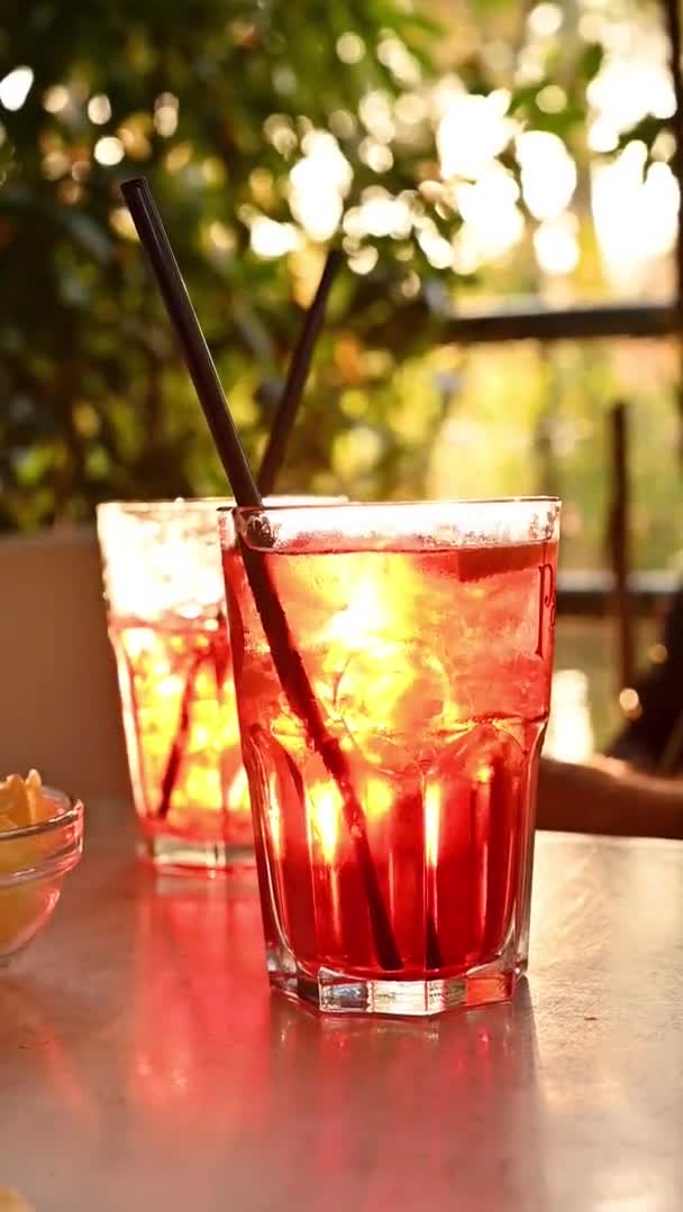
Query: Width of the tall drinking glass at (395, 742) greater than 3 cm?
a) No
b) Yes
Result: b)
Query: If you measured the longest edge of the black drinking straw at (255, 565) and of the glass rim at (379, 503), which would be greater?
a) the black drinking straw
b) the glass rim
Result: a)
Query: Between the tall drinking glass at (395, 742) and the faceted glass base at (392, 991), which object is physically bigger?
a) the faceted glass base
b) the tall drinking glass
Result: b)
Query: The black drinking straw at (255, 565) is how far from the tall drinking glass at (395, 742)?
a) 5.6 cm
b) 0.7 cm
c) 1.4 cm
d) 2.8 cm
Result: a)
